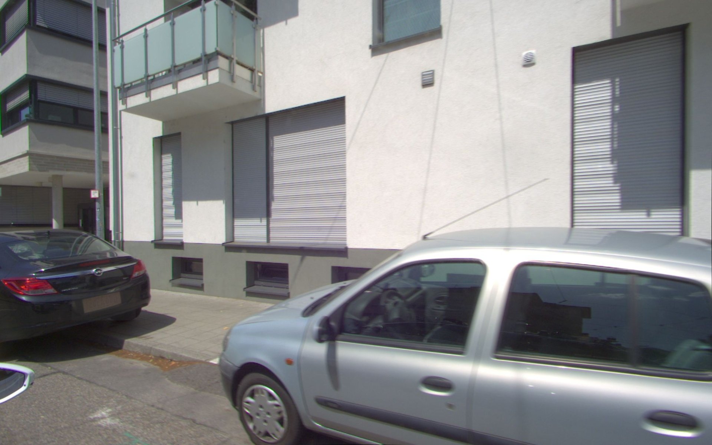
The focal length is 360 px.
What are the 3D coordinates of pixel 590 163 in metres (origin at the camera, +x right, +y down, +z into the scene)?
(2.85, -0.77, 4.45)

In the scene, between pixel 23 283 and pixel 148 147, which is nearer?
pixel 23 283

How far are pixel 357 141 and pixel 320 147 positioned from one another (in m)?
0.89

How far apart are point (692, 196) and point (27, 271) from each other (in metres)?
7.49

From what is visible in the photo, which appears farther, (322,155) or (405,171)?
(322,155)

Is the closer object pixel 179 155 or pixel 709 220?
pixel 709 220

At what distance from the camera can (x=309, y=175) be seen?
21.5 feet

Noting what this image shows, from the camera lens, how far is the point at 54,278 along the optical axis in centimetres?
430

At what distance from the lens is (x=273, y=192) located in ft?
22.9

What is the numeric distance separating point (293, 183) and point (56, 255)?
3584 mm

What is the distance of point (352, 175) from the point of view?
5.87m

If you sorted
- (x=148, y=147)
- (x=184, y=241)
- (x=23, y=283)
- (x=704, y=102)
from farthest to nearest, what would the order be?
(x=148, y=147), (x=184, y=241), (x=23, y=283), (x=704, y=102)

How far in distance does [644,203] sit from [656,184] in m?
0.23

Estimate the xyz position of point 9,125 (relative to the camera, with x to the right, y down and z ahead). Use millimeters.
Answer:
(-13293, -3828, 13963)

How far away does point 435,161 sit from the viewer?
5.17 meters

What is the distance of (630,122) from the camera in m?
4.23

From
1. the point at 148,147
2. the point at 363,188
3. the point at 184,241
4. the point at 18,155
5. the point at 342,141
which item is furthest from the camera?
the point at 18,155

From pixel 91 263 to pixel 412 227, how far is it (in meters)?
4.30

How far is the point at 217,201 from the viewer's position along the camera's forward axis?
7527 mm

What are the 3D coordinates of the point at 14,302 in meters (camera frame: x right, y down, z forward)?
(-3.81, 0.79, 4.05)

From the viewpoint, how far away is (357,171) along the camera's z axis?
19.1 ft

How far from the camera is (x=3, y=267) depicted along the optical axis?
4.31 meters

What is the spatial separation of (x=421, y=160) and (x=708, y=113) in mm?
3097
